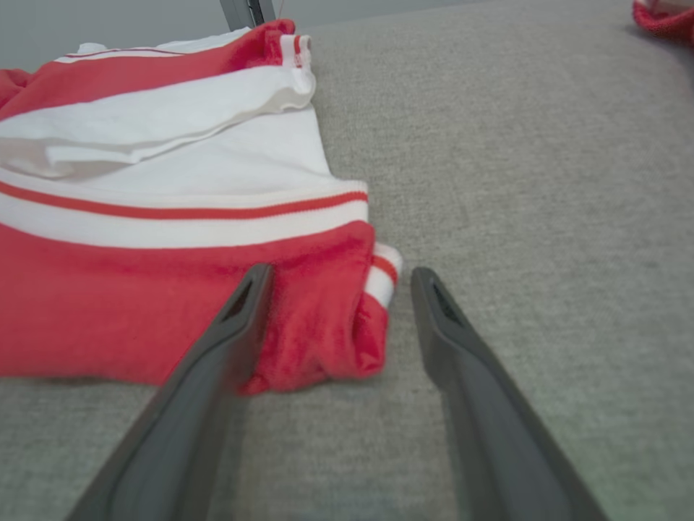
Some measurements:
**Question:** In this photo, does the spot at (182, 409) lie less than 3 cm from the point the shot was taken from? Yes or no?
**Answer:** no

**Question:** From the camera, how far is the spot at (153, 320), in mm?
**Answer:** approximately 94 mm

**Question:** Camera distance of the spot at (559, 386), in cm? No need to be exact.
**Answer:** approximately 8 cm

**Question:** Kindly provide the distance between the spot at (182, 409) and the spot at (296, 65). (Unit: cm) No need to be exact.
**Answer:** approximately 15 cm

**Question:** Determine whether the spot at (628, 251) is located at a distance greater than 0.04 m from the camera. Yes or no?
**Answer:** yes

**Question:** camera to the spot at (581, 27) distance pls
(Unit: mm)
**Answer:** approximately 185 mm

